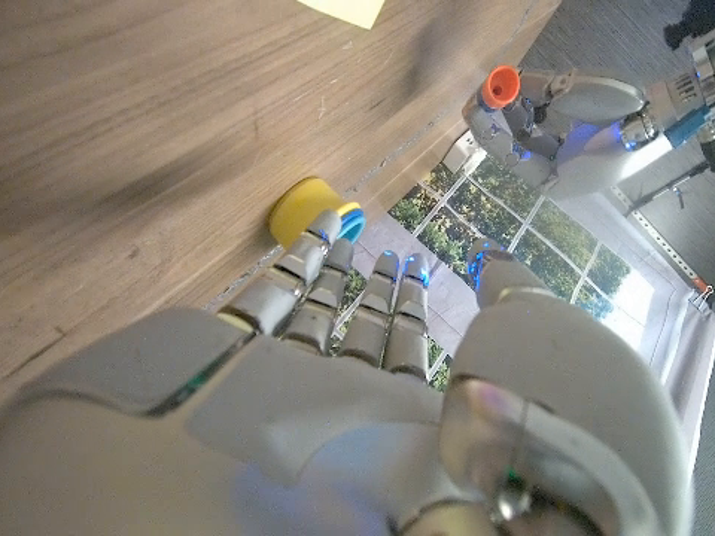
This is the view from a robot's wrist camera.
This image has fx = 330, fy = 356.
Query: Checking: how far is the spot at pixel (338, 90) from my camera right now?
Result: 251 millimeters
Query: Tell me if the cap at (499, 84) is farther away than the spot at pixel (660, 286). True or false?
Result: False
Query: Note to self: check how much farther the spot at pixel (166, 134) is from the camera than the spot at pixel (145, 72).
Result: 28 millimeters
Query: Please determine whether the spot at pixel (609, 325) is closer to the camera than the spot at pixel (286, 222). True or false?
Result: False
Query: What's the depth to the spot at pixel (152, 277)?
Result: 247 millimeters
